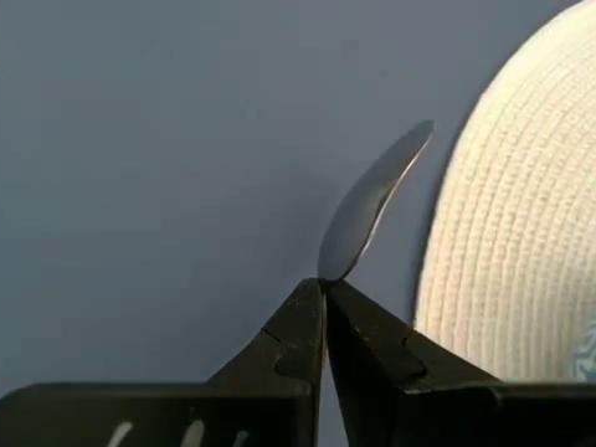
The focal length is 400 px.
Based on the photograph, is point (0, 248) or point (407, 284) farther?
point (407, 284)

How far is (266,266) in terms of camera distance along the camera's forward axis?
0.376ft

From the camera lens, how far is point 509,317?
0.434ft

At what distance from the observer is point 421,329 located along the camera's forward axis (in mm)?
123

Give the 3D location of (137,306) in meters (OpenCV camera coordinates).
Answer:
(-0.043, 0.022, 0.105)

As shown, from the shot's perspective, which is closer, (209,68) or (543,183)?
(209,68)

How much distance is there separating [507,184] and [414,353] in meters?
0.10

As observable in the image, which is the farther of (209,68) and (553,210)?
(553,210)

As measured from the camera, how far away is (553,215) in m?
0.14

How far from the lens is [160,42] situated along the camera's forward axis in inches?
4.44

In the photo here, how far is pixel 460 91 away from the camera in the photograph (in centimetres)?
13.6

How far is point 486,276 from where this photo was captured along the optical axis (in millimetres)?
131

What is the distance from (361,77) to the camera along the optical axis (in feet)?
0.42

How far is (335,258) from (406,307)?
3.2 cm

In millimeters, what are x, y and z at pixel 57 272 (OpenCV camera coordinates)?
(-62, 13, 101)

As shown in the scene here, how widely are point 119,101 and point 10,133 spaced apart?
0.03 metres
